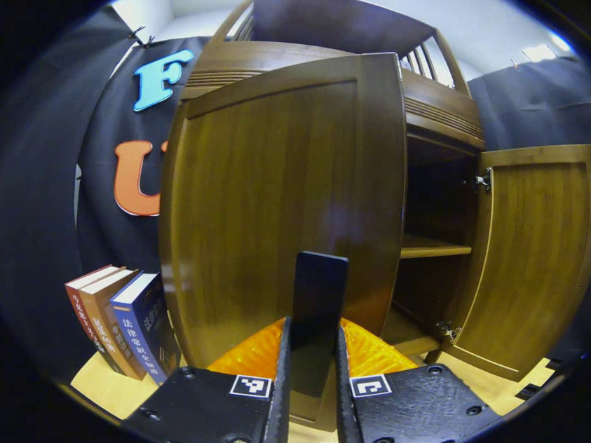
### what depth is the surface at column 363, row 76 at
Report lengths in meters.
About 0.123 m.

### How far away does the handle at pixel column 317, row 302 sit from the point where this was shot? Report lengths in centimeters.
I'd say 11.7 cm.

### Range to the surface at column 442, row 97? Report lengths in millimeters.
The camera is 285 mm from the surface at column 442, row 97.

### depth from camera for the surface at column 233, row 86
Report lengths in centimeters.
About 18.2 cm.

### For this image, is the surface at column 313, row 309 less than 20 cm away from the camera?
yes

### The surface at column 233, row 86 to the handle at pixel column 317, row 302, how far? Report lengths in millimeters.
About 227 mm.

